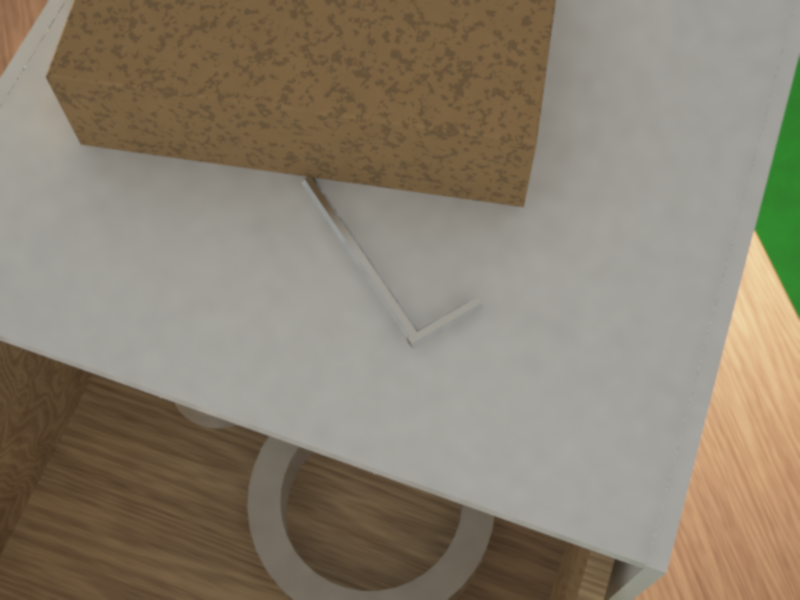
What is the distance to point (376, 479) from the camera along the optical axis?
468 mm

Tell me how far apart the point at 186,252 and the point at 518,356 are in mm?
114

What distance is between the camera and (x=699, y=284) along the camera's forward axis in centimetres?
34.2

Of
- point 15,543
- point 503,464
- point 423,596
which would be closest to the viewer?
point 503,464

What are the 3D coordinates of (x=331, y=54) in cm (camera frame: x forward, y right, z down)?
(33.1, -2.1, -7.7)

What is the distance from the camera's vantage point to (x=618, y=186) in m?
0.357

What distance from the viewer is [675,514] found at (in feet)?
1.020

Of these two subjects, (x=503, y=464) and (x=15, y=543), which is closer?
(x=503, y=464)

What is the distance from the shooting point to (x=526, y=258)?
1.136ft

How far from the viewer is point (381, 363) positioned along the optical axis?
332mm

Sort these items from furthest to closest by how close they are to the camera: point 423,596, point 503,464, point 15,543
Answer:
1. point 15,543
2. point 423,596
3. point 503,464

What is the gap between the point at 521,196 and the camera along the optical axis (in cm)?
34.7

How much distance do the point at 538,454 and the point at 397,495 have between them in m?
0.157

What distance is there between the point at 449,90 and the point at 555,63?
7.0 cm

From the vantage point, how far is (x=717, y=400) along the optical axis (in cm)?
97.0

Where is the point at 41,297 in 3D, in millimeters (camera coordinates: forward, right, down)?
(342, -116, -1)

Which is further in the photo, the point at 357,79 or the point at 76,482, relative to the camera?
the point at 76,482

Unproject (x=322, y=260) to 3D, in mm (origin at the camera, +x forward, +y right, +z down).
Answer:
(347, -25, -13)

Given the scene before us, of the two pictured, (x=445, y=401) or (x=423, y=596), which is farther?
(x=423, y=596)

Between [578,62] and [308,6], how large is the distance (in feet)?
0.333

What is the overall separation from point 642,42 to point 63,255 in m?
0.216

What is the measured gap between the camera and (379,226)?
352 millimetres

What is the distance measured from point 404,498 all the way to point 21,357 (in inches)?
6.74
